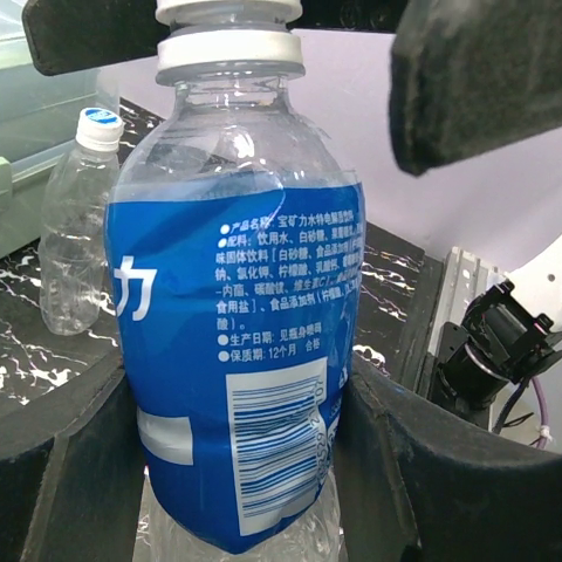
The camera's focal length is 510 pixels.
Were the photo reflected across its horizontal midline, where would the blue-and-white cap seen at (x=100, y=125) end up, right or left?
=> Left.
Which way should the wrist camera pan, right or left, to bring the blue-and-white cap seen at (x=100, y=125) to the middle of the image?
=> Left.
